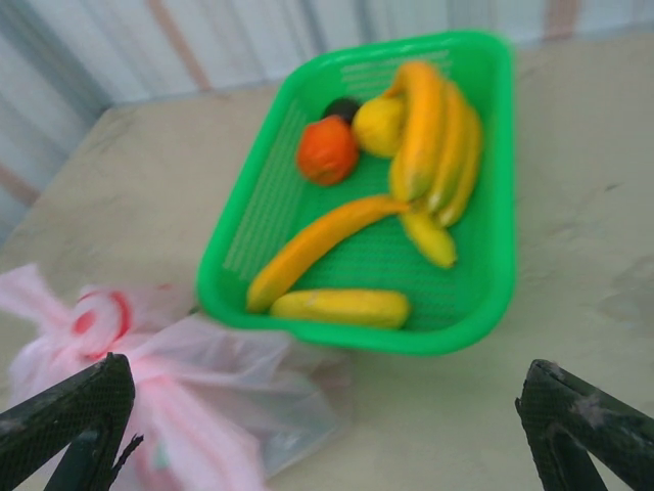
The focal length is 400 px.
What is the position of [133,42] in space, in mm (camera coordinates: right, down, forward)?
(-362, -379, 754)

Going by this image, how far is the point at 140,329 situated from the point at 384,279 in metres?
0.23

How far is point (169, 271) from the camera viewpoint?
51.8 centimetres

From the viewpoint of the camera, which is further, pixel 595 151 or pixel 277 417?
pixel 595 151

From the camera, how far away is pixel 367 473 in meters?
0.32

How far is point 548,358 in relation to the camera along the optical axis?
12.68 inches

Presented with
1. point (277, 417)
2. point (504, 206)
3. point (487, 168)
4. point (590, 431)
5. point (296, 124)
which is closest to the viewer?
point (590, 431)

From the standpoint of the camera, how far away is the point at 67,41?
31.19 inches

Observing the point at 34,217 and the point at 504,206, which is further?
the point at 34,217

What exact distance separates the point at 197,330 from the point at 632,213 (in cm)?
39.2

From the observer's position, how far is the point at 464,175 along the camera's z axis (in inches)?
15.59

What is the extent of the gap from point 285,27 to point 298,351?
561mm

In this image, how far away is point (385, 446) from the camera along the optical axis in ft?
1.06

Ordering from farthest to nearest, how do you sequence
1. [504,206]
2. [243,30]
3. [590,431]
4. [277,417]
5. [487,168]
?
1. [243,30]
2. [487,168]
3. [504,206]
4. [277,417]
5. [590,431]

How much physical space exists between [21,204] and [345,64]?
0.70m

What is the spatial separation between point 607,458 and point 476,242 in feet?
1.06

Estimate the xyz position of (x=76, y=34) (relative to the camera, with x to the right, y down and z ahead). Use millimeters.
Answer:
(-481, -404, 772)

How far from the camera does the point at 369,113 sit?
18.40 inches

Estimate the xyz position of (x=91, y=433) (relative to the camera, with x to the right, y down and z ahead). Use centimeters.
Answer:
(-4.7, 3.8, 8.0)

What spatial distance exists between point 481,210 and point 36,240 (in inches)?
27.03

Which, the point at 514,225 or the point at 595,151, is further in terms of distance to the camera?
the point at 595,151

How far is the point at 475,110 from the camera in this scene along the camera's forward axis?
17.78 inches

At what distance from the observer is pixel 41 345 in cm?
28.7
